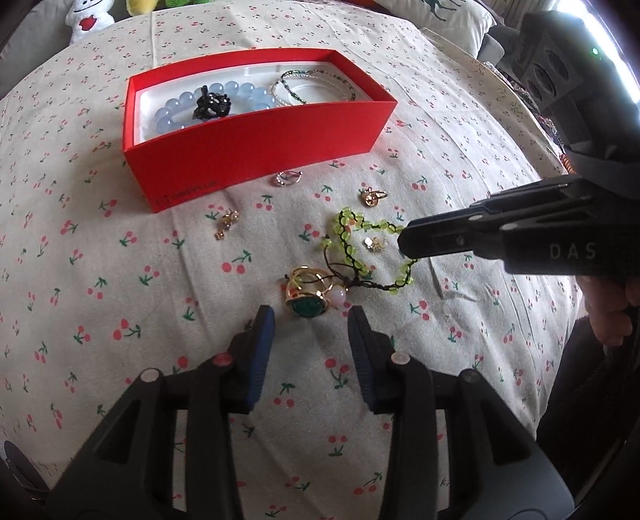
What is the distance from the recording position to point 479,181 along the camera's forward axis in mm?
217

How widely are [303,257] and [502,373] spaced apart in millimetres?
174

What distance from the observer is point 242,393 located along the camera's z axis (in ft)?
0.213

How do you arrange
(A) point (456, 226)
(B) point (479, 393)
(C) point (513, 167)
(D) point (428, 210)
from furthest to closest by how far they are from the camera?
1. (C) point (513, 167)
2. (D) point (428, 210)
3. (A) point (456, 226)
4. (B) point (479, 393)

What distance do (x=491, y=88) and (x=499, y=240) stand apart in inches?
21.73

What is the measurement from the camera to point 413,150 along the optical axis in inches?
8.10

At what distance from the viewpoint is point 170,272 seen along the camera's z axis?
120mm

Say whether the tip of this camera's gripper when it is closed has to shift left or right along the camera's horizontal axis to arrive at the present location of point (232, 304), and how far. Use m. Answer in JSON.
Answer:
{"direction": "left", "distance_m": 0.040}

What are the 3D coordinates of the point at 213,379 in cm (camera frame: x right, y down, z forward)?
(-3.0, 4.0, 6.6)

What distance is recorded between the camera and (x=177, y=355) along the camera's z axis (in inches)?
4.08

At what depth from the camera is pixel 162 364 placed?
0.100m

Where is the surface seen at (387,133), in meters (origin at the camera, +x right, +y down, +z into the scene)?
(0.075, -0.115, 0.211)

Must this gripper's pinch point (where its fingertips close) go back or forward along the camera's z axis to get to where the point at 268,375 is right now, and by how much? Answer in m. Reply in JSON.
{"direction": "back", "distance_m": 0.022}

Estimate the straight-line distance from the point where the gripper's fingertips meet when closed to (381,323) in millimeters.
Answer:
42

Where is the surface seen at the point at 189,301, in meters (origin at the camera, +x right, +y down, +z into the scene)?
(-0.063, 0.026, 0.117)

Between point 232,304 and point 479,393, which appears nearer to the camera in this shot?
point 479,393

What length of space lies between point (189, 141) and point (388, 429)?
0.183 meters

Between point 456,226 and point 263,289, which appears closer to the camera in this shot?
point 456,226

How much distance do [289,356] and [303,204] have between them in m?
0.093

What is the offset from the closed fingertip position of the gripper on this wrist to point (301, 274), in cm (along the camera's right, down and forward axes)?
(-0.4, -2.3, 0.3)

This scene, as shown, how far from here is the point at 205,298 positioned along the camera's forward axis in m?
0.120

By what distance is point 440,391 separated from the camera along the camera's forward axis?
0.194ft

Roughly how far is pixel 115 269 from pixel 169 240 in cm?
3.9

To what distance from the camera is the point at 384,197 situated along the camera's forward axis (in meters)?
0.173

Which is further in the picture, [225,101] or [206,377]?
[225,101]

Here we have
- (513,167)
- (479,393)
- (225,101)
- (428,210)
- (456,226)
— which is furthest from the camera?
(513,167)

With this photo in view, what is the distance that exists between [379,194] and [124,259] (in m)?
0.176
